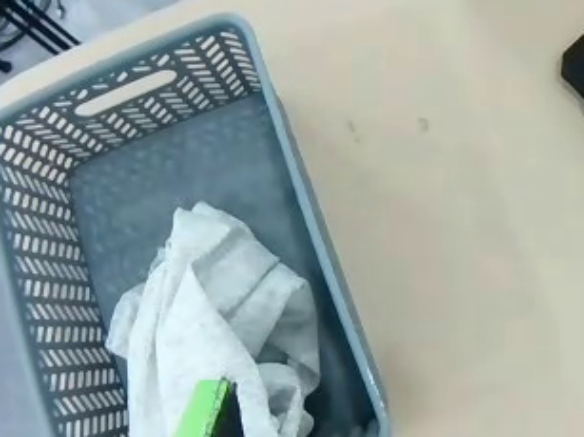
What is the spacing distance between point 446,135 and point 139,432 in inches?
12.63

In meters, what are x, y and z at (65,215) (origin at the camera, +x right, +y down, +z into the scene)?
(-0.195, 0.000, 0.571)

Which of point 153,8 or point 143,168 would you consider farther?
point 153,8

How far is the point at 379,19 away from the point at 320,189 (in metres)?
0.152

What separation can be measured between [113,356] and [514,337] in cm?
32.4

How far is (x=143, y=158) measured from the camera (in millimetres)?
580

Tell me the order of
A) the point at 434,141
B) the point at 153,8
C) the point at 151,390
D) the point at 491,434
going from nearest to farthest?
1. the point at 151,390
2. the point at 491,434
3. the point at 434,141
4. the point at 153,8

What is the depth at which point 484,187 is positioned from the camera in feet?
1.704

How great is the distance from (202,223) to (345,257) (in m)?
0.130

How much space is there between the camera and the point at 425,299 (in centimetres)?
51.7

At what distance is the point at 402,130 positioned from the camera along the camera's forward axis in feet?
1.773

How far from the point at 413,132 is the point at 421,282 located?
0.120 m

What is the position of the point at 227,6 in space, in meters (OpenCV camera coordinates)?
(-0.061, -0.187, 0.592)

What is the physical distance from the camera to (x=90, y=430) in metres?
0.480

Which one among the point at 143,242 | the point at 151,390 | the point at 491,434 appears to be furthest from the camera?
the point at 143,242

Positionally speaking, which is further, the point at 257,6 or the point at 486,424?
the point at 257,6

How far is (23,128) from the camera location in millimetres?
503

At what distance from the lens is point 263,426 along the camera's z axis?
0.375m

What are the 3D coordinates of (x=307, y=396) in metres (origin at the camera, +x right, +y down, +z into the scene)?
(0.009, 0.137, 0.521)

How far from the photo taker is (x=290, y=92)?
0.565m

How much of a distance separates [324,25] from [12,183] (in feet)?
0.941

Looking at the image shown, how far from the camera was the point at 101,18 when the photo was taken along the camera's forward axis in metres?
1.643
